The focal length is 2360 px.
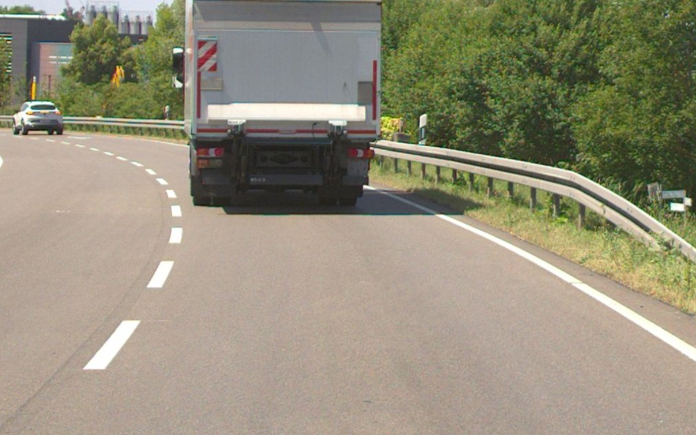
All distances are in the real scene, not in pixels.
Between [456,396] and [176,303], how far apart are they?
6.08 m

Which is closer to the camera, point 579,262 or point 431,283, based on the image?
point 431,283

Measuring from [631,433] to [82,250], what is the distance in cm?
1424

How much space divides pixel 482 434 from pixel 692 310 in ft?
23.0

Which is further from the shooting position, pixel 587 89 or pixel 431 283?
pixel 587 89

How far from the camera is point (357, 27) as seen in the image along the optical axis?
3094 cm

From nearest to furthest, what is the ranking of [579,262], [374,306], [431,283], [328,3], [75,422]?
[75,422], [374,306], [431,283], [579,262], [328,3]

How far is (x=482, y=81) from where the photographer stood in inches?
3032

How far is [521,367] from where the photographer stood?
549 inches

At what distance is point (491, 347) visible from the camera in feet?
49.9

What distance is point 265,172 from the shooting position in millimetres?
31288

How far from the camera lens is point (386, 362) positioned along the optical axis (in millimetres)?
14354

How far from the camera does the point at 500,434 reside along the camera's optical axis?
1112cm

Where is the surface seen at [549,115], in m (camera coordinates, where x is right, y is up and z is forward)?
(6.46, 3.22, 75.24)

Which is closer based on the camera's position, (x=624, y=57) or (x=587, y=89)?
(x=624, y=57)

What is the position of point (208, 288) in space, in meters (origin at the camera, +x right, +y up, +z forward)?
(-1.16, -0.59, 19.82)

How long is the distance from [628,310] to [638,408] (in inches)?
238

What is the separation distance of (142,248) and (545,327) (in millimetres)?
8769

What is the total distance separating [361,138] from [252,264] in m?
8.45

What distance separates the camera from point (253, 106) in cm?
3091

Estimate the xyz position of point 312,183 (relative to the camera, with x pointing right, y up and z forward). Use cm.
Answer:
(-46, 44, 3103)

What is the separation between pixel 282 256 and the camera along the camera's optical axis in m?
23.9

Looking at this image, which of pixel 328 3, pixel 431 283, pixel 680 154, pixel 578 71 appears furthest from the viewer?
pixel 578 71
